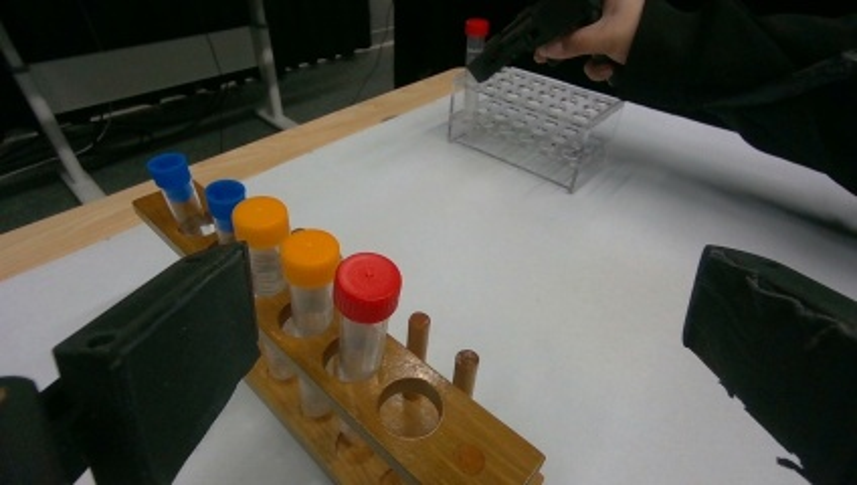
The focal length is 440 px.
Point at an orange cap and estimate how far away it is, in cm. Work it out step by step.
Position in the image: (259, 215)
Edge pixels: (233, 222), (288, 222)
Span in the image = 288 - 233 = 55 px
Actual span ≈ 2.0 cm
Depth = focal length · actual span / span in the image = 440 · 2.0 / 55 = 16.0 cm
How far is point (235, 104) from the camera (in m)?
2.000
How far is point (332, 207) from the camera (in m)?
0.391
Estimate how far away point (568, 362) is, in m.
0.274
